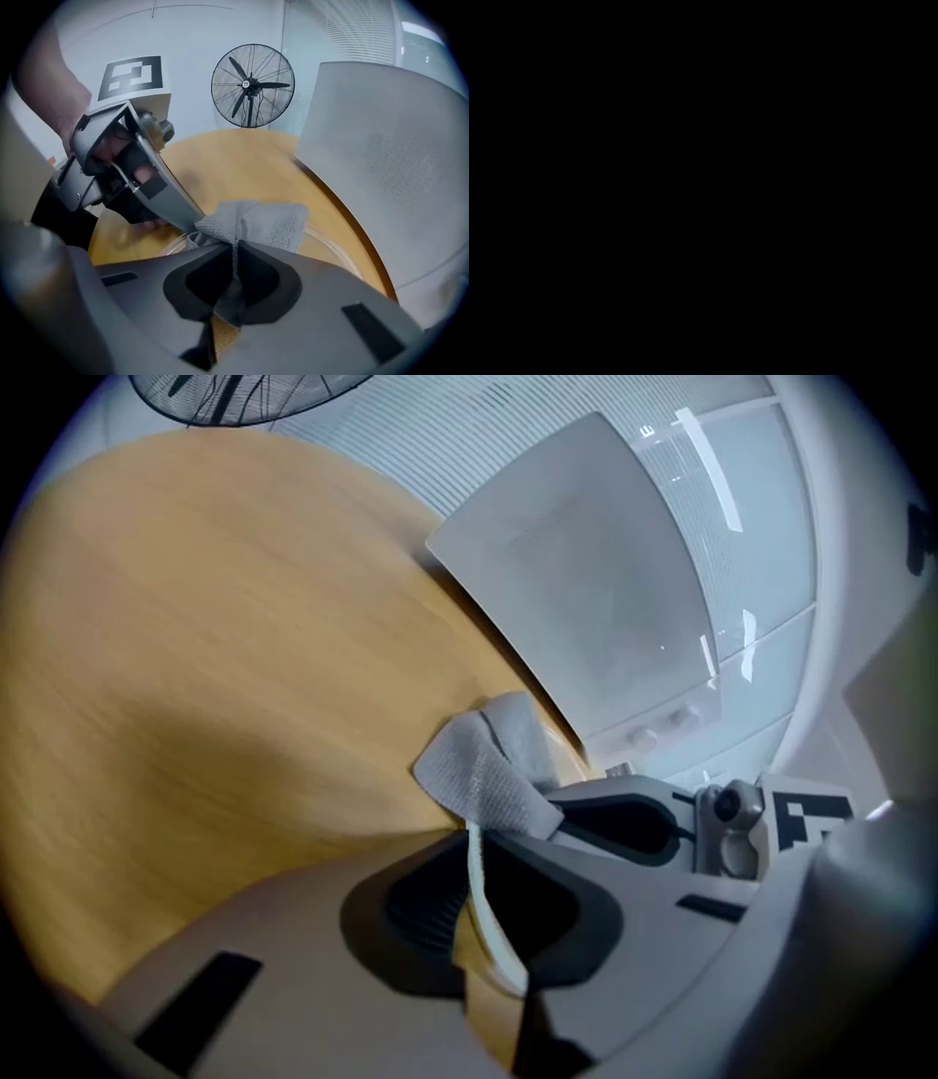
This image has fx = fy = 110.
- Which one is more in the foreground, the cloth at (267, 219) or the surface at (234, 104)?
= cloth at (267, 219)
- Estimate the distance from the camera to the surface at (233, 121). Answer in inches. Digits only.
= 40.4
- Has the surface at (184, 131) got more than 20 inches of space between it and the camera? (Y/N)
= Y
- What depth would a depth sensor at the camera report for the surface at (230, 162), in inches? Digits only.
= 10.5
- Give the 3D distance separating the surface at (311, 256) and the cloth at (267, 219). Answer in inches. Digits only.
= 2.8
